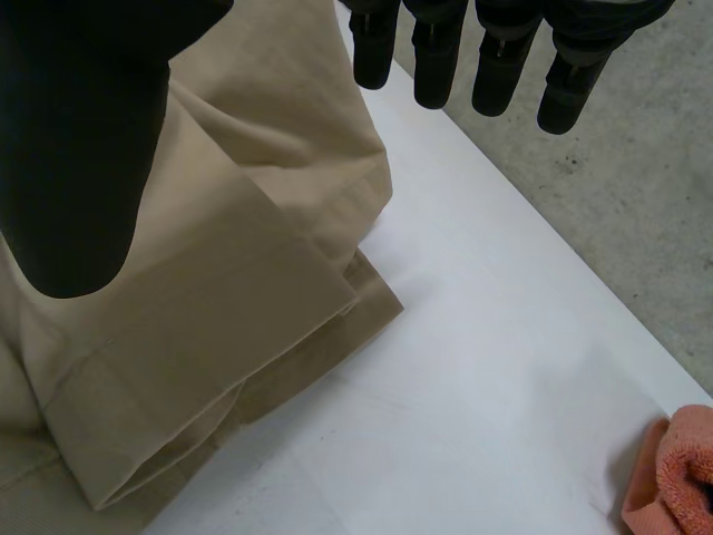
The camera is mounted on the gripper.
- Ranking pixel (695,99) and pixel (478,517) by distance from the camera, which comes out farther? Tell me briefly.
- Pixel (695,99), by depth.
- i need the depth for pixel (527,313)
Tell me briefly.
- Estimated at 38.3 centimetres.
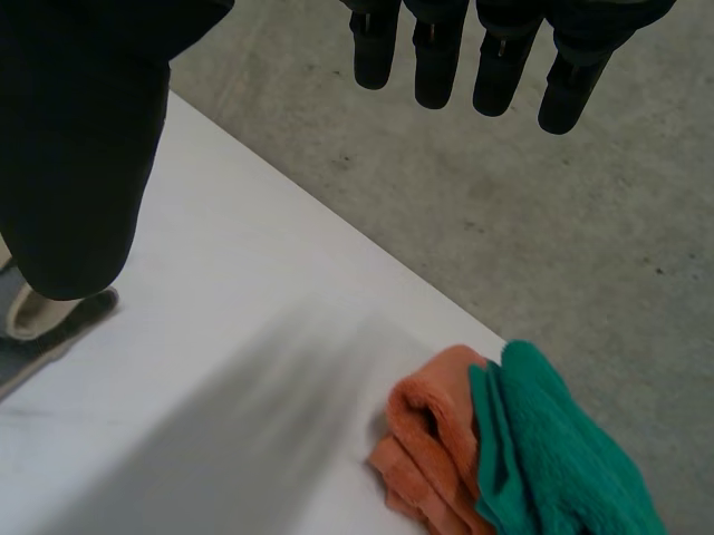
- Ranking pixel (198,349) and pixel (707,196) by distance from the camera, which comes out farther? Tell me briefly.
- Pixel (707,196), by depth.
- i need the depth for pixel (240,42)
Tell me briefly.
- Estimated at 65.0 centimetres.
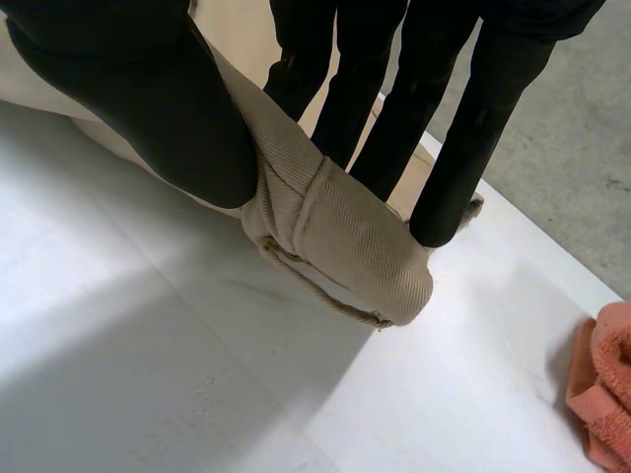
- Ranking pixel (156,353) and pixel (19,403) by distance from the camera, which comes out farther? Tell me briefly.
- Pixel (156,353), by depth.
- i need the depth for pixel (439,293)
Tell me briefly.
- Estimated at 28.0 centimetres.
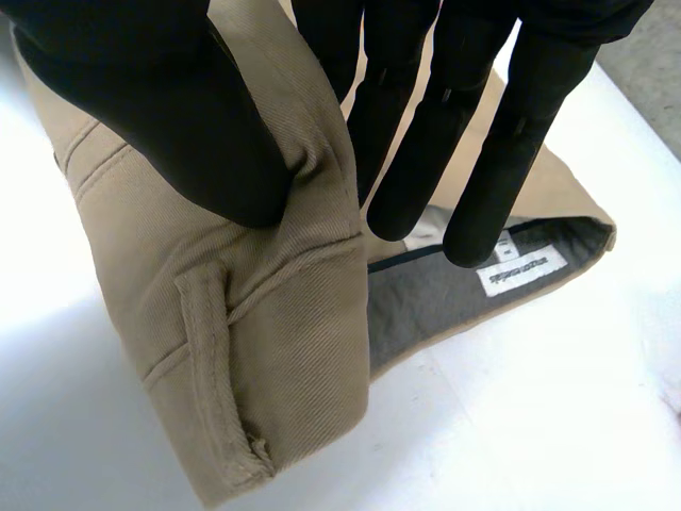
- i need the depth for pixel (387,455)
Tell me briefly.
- Estimated at 19.4 centimetres.
